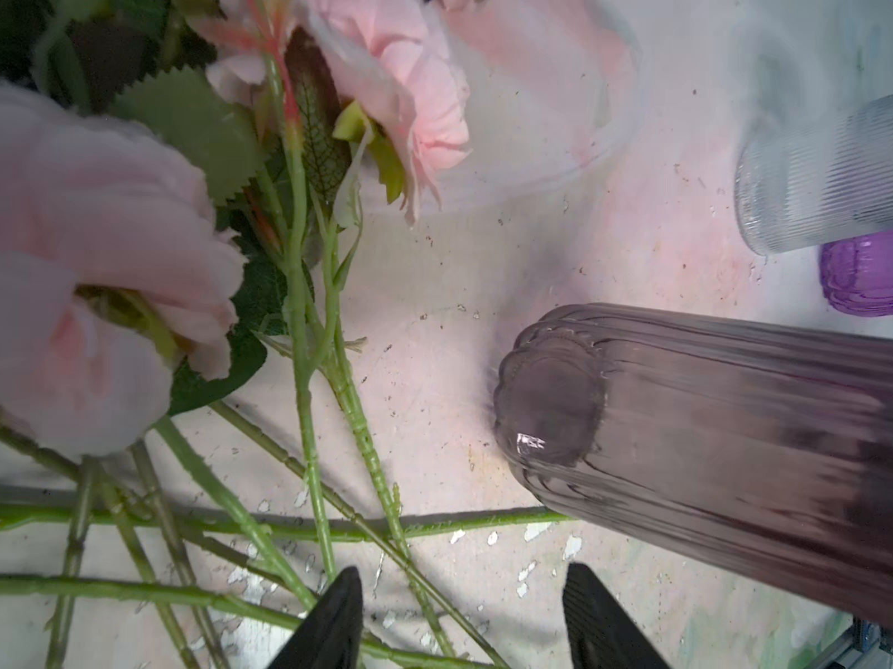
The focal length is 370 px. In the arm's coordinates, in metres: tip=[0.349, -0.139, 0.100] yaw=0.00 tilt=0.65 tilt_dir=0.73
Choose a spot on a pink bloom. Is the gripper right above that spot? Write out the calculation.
Pink bloom: pixel (76, 205)
Spot straight below the gripper: (379, 475)
Gap right in the image ≈ -0.073 m
Gap up in the image ≈ 0.078 m
Image right, in the arm's axes = (cos(yaw), sin(yaw)) = (cos(0.00), sin(0.00)) = (1.000, 0.000)
Image up, in the arm's axes = (-sin(yaw), cos(yaw)) = (0.000, 1.000)
Move = gap right × image right + gap up × image up = -0.073 × (1.000, 0.000) + 0.078 × (0.000, 1.000) = (-0.073, 0.078) m
Target = tip + move = (0.349, -0.139) + (-0.073, 0.078) = (0.276, -0.061) m
Length of the move = √((-0.073)² + 0.078²) = 0.107 m
Lined up (within 0.02 m)? 0.107 ≥ 0.02, so no
